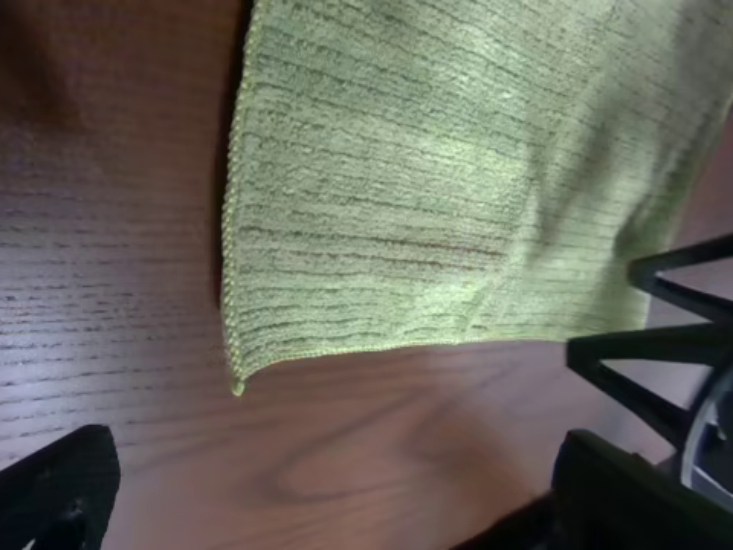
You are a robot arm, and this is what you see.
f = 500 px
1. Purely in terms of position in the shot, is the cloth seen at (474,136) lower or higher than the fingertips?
Higher.
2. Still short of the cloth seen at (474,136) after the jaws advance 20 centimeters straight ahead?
Nope.
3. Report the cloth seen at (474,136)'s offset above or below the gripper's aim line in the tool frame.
3.4 centimeters up.
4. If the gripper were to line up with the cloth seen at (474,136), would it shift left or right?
Right.
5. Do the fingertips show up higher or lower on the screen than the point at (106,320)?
Lower.
